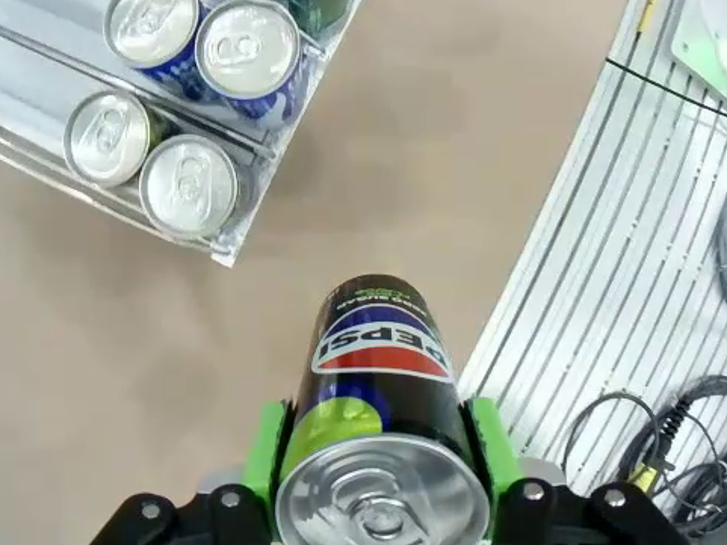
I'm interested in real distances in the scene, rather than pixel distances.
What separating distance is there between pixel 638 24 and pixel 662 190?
20.2 centimetres

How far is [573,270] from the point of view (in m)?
0.569

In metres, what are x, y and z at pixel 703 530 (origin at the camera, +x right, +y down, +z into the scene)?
(0.499, 0.389, 0.630)

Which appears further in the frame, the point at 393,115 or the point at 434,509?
the point at 393,115

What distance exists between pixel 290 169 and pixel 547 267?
31.3 centimetres

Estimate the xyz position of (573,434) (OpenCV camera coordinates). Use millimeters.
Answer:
(249, 195, 597)

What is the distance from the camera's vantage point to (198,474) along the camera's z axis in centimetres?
42.2

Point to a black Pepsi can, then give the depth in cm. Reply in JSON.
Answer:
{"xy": [383, 361], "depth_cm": 13.8}

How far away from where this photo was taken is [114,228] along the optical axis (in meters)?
0.385

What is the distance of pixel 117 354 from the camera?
15.75 inches

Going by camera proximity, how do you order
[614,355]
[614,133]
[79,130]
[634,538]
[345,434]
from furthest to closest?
[614,355]
[614,133]
[79,130]
[345,434]
[634,538]

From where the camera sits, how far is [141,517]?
0.315 feet

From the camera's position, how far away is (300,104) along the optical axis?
37.9 cm

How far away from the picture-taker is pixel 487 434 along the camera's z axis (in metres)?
0.128

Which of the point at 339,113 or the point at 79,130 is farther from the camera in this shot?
the point at 339,113

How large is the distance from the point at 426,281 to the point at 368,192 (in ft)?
0.270

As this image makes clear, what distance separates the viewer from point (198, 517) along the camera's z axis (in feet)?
0.337

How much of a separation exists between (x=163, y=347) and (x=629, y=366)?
51.7cm
